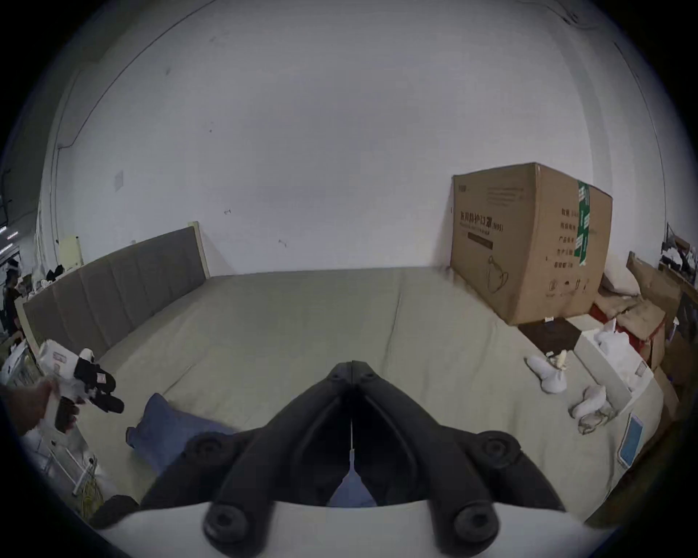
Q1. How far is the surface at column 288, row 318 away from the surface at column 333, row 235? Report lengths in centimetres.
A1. Around 56.1 centimetres.

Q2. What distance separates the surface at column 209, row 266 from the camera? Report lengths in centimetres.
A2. Somewhere near 118.3 centimetres.

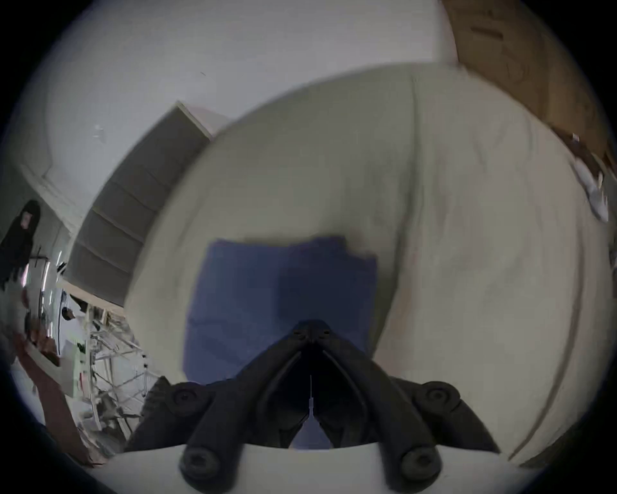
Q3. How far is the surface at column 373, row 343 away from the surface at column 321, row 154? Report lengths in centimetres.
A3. Around 27.2 centimetres.

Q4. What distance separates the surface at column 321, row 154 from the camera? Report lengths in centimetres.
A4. Somewhere near 27.2 centimetres.

